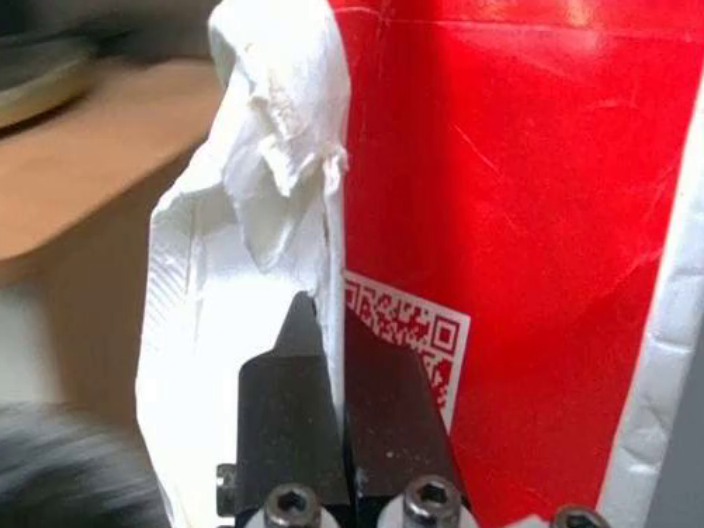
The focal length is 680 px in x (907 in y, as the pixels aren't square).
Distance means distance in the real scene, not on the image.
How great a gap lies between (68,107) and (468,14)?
0.434 meters

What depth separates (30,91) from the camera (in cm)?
48.5

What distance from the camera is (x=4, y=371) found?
1.195 feet

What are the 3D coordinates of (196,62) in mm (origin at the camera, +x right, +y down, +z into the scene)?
(-138, -134, 601)

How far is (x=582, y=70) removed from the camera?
0.156 metres

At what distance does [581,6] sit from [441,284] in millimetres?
53

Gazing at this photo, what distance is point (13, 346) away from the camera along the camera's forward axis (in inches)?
13.82

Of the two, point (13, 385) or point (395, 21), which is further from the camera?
point (13, 385)

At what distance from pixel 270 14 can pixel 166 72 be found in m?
0.473

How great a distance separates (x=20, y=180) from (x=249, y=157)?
12.58 inches

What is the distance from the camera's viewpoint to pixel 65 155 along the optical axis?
43.3cm

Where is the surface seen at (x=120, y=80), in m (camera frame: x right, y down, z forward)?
(-0.195, -0.116, 0.564)

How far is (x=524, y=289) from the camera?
0.158 meters

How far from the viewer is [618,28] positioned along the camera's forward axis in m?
0.153

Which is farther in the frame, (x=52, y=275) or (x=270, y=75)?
(x=52, y=275)

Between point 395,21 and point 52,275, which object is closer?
point 395,21

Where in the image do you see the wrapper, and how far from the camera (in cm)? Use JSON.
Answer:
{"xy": [537, 167], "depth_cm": 15.9}

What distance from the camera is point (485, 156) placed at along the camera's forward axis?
162 mm
